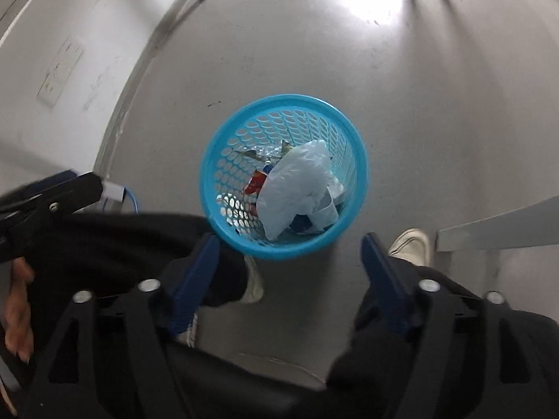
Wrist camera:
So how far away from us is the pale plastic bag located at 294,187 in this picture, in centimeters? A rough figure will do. 40 cm
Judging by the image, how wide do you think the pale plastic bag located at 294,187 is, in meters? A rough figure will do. 0.10 m
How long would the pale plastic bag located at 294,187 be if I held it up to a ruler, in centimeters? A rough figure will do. 16 cm
